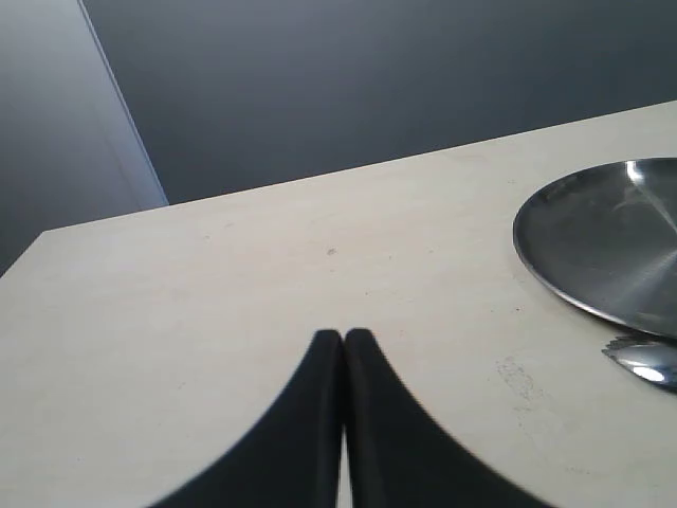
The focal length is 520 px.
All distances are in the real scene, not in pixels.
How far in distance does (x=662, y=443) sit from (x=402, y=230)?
0.306 m

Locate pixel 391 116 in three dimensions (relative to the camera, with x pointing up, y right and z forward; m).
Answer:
(0.233, 0.114, 1.070)

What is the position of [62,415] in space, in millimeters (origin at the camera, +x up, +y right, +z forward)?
(-144, -213, 410)

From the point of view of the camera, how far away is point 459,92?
3.459 ft

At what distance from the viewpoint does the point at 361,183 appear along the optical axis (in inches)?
26.63

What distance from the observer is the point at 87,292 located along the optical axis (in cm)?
56.8

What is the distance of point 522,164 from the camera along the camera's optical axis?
24.94 inches

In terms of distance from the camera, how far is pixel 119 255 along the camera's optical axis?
63.1 centimetres

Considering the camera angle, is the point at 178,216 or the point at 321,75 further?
the point at 321,75

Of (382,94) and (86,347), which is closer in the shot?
(86,347)

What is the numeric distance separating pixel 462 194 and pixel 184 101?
25.77 inches

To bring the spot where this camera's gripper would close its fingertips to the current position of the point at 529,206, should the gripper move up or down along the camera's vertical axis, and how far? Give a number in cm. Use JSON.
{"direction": "up", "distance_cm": 5.5}

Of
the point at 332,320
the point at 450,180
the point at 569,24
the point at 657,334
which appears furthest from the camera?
the point at 569,24

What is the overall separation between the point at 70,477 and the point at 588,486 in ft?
1.068

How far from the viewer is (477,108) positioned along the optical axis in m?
1.075

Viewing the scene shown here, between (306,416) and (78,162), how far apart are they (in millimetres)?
1112

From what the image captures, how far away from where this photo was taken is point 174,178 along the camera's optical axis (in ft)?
3.623

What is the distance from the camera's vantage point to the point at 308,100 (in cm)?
104.4

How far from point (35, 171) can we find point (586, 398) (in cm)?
108.9

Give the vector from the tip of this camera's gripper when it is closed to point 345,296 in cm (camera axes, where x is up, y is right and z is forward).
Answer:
(-2.8, 0.6, 34.9)

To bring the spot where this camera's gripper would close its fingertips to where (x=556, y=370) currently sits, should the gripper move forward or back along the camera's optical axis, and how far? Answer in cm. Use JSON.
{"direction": "forward", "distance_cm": 23.1}

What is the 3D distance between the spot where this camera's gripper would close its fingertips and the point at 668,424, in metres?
0.272

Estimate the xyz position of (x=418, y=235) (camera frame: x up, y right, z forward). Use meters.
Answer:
(-0.005, 0.084, 0.534)

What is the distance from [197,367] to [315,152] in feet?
2.412

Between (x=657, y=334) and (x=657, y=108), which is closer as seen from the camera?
(x=657, y=334)

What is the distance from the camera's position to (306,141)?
1.087 metres

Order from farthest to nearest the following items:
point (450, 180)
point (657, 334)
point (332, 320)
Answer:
point (450, 180), point (332, 320), point (657, 334)
